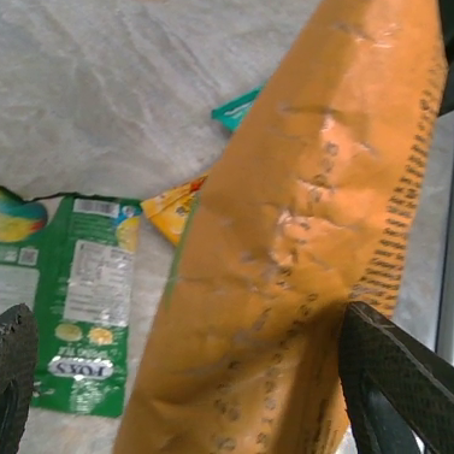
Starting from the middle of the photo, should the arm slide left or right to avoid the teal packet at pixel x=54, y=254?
Right.

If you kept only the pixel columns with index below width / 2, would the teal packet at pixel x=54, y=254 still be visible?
Yes.

